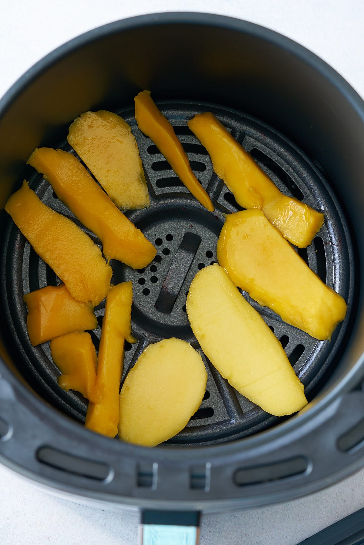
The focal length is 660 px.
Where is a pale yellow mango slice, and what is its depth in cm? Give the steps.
Position in the image: (242, 343)
Edge pixels: (195, 277), (291, 413)
Span in the image = sqrt((291 - 195)^2 + (413 - 277)^2) = 166 px
Actual span ≈ 8.8 cm
Distance = focal length * actual span / span in the image = 660 * 8.8 / 166 = 35.0 cm
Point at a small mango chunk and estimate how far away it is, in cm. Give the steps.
Position in the image: (111, 360)
Edge pixels: (101, 433), (122, 283)
Span in the image = sqrt((122 - 101)^2 + (433 - 283)^2) = 151 px
Actual span ≈ 7.9 cm
Distance = focal length * actual span / span in the image = 660 * 7.9 / 151 = 34.5 cm
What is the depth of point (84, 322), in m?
0.357
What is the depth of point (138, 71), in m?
0.350
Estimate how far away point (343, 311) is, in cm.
34.9
